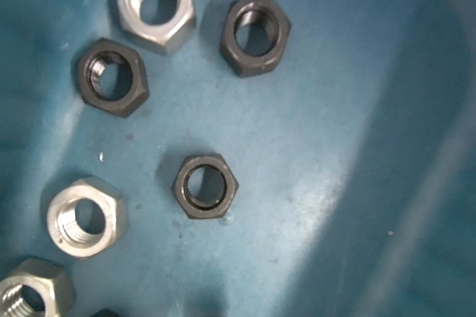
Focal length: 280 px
Question: Is the width of the black nut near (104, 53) larger than 0.5 inches? Write 1 for yes and 0 for no.
Answer: 1

Question: Which way should someone move the black nut so it appears centred left-to-right in the photo, with the camera unchanged?
Answer: Right.

